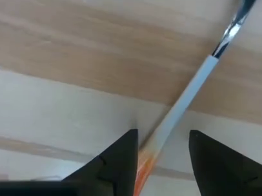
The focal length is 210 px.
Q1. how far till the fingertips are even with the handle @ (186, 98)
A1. About 1.3 cm

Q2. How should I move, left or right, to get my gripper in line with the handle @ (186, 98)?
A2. Right

